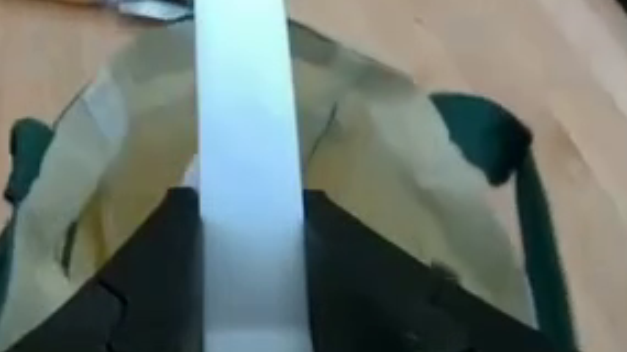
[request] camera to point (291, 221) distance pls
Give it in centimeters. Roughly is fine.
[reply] 10 cm
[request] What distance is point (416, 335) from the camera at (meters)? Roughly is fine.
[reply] 0.07 m
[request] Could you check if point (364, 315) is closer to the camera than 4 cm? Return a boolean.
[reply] false
